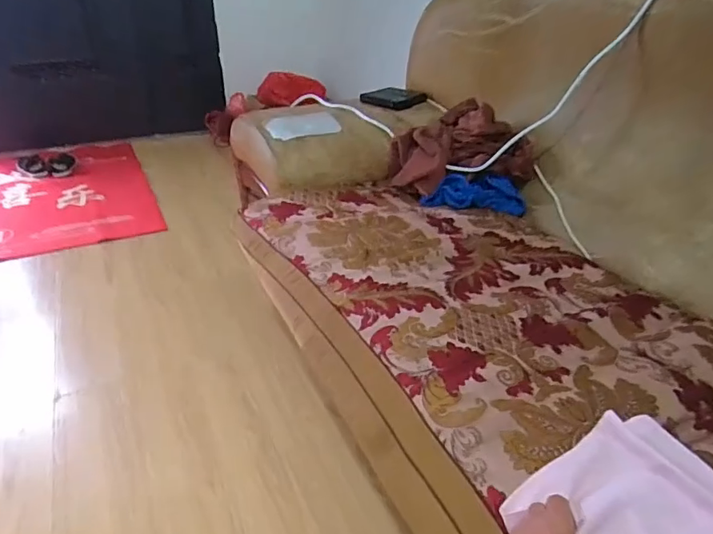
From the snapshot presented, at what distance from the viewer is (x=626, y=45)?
3.725 ft

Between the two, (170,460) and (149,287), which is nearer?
(170,460)

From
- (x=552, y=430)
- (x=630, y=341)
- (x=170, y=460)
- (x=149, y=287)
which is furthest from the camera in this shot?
(x=149, y=287)

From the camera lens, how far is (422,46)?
1.618m

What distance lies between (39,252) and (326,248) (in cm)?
152.7

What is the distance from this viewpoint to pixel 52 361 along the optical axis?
145.9 centimetres

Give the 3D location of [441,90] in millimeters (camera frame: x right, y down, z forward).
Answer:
(259, -538, 1585)

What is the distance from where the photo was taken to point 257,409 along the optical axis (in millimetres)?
1327

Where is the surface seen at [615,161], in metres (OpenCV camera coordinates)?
(0.579, -0.237, 1.154)

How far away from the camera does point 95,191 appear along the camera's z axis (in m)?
2.542

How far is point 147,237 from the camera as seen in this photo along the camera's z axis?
2059mm

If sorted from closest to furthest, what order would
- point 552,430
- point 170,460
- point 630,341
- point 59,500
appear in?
point 552,430 < point 630,341 < point 59,500 < point 170,460

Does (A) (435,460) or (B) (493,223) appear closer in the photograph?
(A) (435,460)

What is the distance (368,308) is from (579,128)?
744 millimetres

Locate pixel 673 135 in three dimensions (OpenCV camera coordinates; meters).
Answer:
(0.633, -0.263, 1.030)

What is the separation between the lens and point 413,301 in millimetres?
885

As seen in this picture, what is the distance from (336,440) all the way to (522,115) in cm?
92.4

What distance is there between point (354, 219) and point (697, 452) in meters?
0.748

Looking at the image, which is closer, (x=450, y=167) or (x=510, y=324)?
(x=510, y=324)

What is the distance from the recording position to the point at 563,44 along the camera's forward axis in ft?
3.921

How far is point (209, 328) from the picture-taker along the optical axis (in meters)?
1.655

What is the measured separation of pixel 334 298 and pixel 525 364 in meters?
0.343

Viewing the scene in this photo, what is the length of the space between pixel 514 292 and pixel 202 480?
77.2cm
